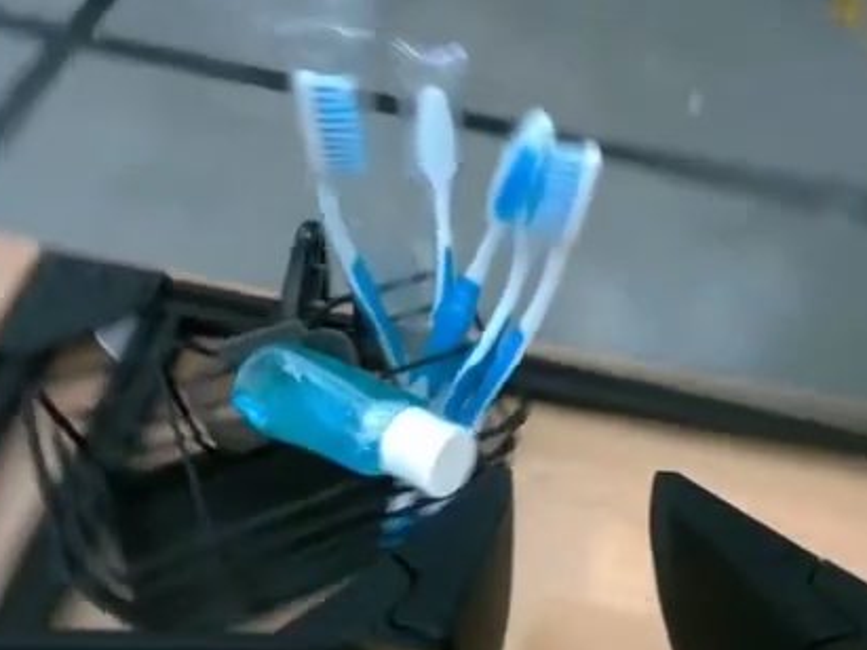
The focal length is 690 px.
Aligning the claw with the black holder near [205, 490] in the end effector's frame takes 0.147 metres left and 0.092 metres down.
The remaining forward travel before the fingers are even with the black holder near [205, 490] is 0.166 metres.
